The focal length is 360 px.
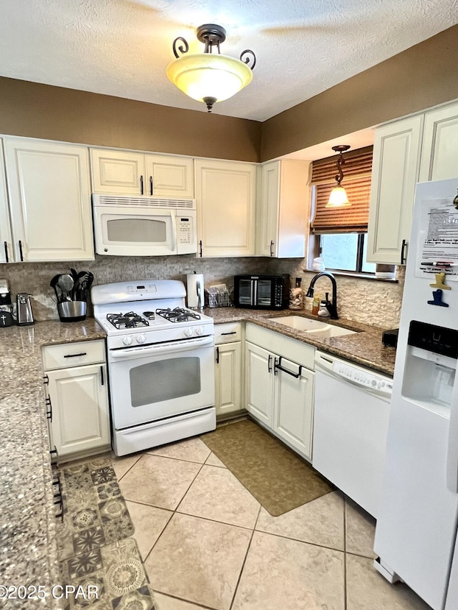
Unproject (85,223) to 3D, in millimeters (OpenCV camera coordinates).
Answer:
(-1020, -582, 2542)

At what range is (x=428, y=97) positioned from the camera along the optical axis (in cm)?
177

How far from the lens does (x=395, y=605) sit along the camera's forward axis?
151cm

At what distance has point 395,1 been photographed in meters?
1.47

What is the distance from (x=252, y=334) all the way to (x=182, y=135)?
5.40 feet

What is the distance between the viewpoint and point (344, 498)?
2141 millimetres

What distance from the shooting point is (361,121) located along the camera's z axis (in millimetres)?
2130

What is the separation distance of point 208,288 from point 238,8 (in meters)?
2.09

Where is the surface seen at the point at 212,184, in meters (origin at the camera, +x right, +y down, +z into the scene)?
(-0.14, -0.99, 2.94)

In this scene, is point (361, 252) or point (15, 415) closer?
point (15, 415)

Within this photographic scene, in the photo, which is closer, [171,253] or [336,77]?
[336,77]

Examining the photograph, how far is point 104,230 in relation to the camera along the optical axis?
2.55 metres

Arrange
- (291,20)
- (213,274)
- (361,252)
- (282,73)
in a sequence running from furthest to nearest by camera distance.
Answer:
(213,274)
(361,252)
(282,73)
(291,20)

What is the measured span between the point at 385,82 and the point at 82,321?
2.50m

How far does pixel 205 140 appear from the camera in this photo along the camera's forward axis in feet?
9.41

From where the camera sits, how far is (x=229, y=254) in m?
3.10

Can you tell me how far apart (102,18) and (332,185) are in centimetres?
191

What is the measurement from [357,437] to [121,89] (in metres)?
2.61

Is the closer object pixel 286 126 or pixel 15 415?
pixel 15 415

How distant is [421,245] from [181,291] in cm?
204

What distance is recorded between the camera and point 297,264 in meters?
3.26

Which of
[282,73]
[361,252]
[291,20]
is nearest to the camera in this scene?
[291,20]

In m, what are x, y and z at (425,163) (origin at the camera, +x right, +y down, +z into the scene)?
(0.99, -0.71, 1.81)
